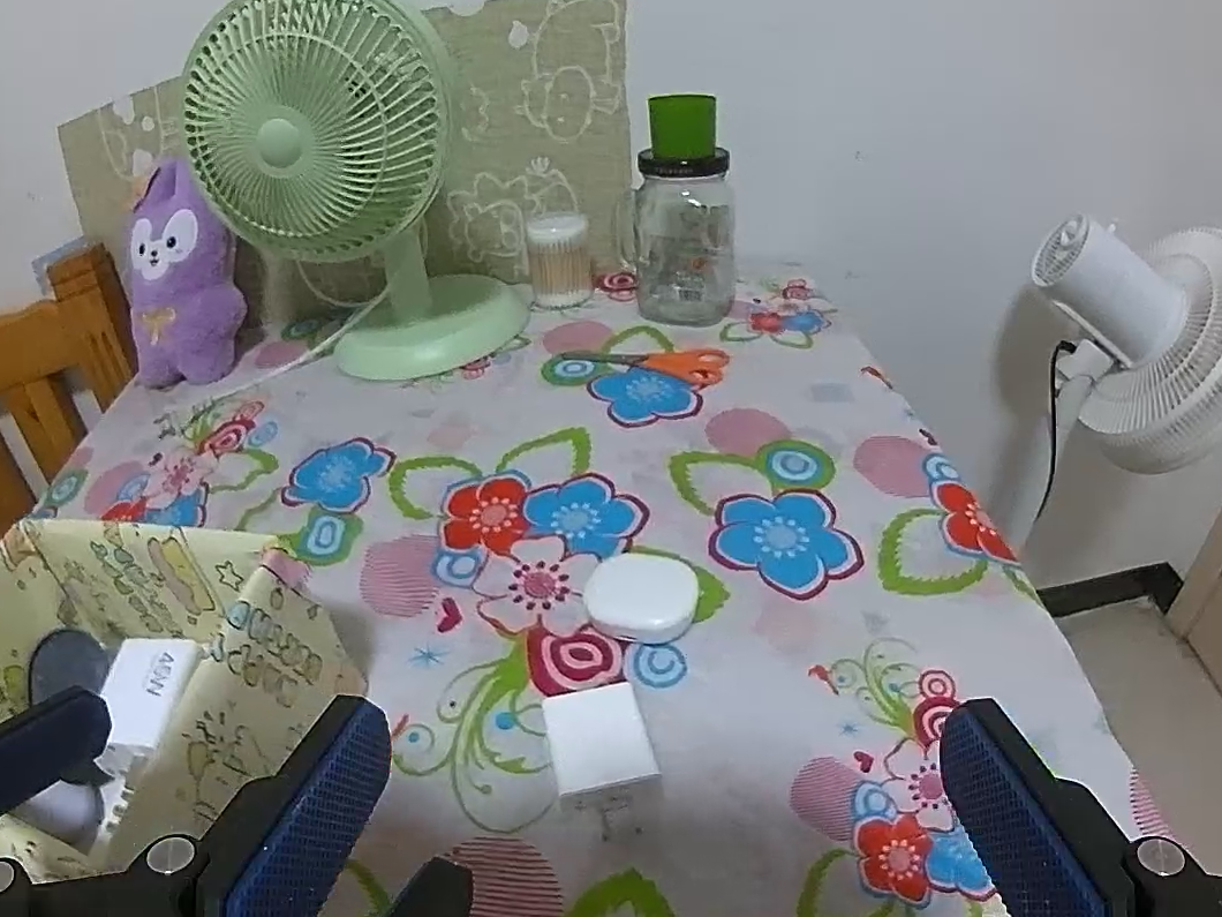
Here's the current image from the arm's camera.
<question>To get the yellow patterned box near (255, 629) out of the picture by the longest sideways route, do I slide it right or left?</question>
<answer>right</answer>
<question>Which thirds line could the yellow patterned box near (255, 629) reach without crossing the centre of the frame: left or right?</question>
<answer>left</answer>
